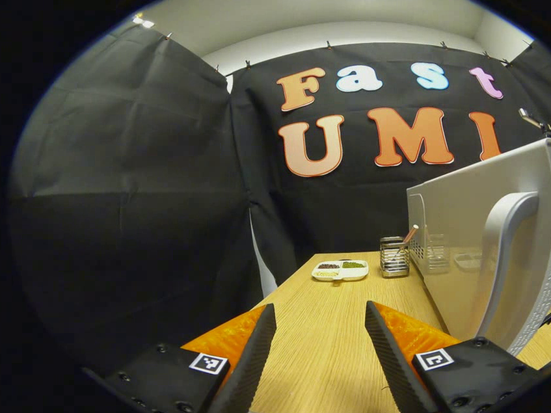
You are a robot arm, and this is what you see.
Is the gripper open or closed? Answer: open
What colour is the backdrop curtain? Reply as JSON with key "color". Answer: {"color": "black"}
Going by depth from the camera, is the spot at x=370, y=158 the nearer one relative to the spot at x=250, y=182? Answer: Yes
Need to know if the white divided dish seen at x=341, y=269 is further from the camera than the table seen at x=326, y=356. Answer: Yes
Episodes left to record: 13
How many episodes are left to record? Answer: 13 episodes
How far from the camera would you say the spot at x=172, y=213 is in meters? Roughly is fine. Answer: 0.72m
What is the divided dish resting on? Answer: the wooden table
